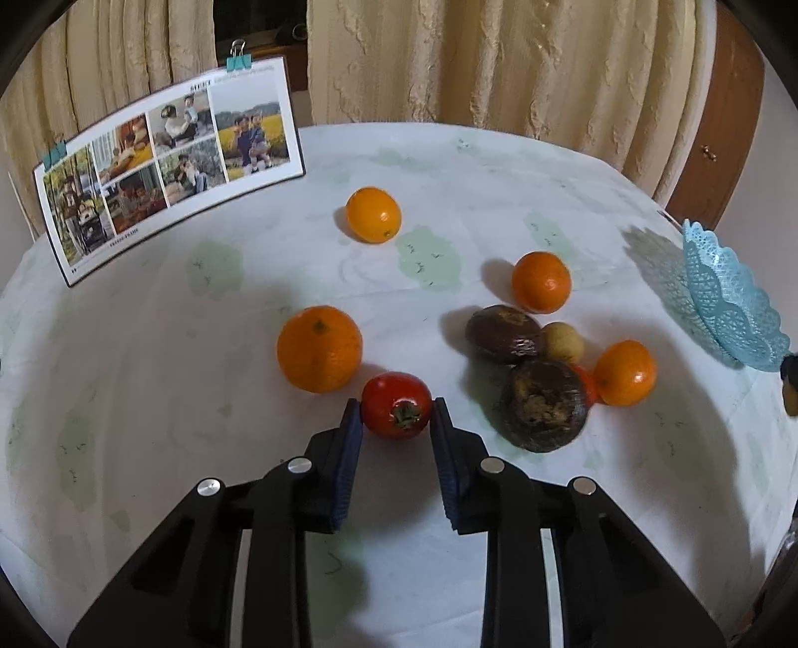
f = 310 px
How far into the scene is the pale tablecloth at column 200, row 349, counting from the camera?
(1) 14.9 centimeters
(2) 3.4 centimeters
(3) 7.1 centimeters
1
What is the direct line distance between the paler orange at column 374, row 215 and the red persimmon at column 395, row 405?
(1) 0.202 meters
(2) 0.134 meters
2
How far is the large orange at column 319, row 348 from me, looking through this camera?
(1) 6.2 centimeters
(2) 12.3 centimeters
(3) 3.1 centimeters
2
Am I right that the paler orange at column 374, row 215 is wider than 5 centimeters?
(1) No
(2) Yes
1
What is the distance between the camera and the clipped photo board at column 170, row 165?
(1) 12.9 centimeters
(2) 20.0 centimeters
2
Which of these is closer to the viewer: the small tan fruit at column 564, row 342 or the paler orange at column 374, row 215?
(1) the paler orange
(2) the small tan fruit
2
